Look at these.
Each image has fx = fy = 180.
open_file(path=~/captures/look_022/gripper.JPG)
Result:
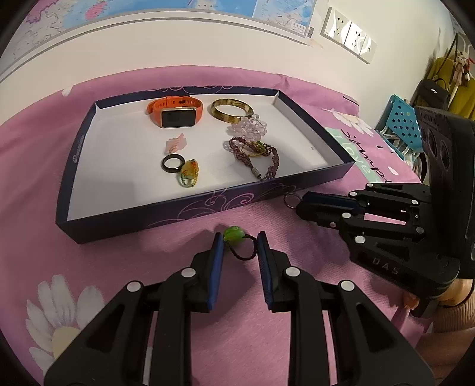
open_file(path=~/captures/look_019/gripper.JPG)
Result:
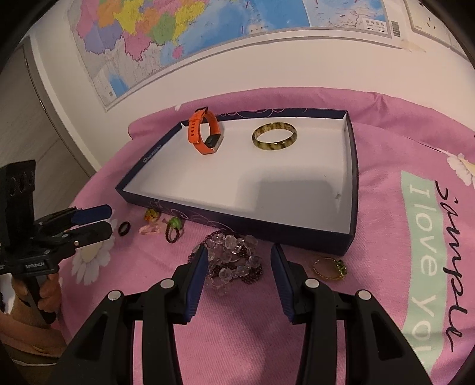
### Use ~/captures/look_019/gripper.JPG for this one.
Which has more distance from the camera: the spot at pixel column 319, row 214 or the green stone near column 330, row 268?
the spot at pixel column 319, row 214

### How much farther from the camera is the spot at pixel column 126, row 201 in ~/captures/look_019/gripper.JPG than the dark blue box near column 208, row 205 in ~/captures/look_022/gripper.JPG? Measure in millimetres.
122 millimeters

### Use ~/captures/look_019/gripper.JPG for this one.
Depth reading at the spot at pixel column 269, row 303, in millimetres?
around 113 millimeters

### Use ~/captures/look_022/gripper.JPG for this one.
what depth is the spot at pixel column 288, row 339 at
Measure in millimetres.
around 92 millimeters

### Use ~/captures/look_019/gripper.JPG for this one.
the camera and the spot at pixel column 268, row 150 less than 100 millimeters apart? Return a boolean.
false

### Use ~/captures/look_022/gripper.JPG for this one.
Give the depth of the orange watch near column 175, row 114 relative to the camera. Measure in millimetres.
around 186 millimeters

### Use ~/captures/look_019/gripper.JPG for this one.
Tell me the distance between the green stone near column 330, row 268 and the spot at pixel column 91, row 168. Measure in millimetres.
around 1624 millimeters

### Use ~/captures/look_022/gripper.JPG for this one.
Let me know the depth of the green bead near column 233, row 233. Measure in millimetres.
around 123 millimeters

